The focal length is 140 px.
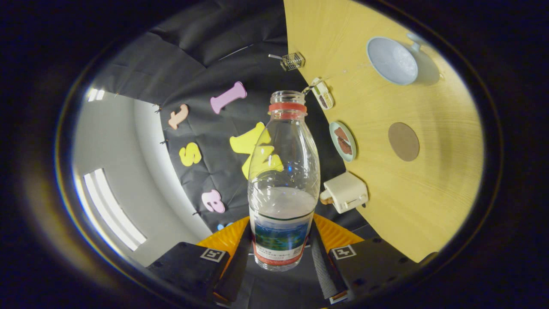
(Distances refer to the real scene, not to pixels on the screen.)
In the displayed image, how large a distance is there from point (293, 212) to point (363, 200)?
517 mm

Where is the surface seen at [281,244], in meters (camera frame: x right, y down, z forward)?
(0.002, 0.079, 0.095)

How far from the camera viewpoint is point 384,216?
0.354 meters

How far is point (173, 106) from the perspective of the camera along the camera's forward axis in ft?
2.815

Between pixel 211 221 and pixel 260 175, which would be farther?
pixel 211 221

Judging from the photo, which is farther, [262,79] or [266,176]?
[262,79]

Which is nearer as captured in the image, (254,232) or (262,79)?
(254,232)

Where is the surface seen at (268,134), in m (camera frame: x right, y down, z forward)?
(-0.008, -0.021, 0.096)

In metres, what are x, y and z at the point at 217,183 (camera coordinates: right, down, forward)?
(-0.466, 0.205, 0.983)

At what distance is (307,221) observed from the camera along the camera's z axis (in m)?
0.098

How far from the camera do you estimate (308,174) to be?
0.308 ft

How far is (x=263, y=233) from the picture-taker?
0.318ft

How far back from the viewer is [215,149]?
0.911 metres

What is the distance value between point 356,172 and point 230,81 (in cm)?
94.9

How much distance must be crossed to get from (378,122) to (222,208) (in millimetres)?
1193

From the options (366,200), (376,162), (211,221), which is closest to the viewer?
(376,162)

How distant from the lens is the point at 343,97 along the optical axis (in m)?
0.354

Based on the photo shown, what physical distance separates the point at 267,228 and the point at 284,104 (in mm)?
107

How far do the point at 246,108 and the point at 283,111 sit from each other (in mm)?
794

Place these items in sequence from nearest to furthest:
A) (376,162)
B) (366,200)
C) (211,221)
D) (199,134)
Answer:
(376,162) < (366,200) < (199,134) < (211,221)

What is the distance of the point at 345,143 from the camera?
18.91 inches

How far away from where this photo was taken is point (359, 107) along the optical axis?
1.008 ft

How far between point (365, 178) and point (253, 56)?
1032 millimetres
